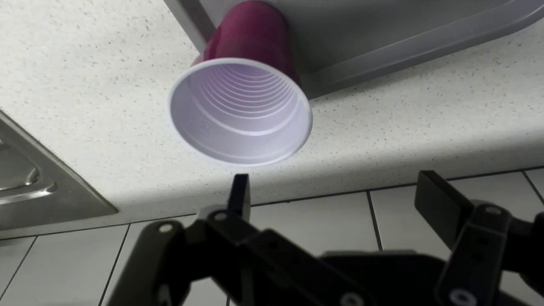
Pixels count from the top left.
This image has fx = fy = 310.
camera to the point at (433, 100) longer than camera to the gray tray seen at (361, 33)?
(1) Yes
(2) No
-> 1
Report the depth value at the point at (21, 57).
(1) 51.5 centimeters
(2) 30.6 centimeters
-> 2
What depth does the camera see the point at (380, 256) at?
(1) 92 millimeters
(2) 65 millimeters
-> 1
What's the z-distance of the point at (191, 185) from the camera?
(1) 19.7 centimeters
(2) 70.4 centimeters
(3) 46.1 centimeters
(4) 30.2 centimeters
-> 3
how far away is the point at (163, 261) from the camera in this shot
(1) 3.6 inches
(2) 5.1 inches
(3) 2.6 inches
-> 1
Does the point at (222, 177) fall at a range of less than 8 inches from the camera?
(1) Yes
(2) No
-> 2
